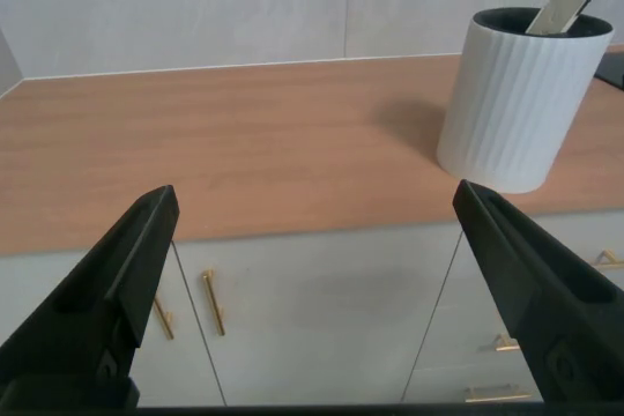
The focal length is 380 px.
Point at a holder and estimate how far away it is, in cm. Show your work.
Location: (522, 98)
Edges: (461, 60), (576, 113)
Apparent size = sqrt((576 - 461)**2 + (113 - 60)**2) = 127 px
Real size ~ 14.0 cm
Depth = focal length * real size / apparent size = 380 * 14.0 / 127 = 41.9 cm
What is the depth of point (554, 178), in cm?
50.7
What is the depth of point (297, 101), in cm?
71.7
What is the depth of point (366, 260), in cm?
50.2
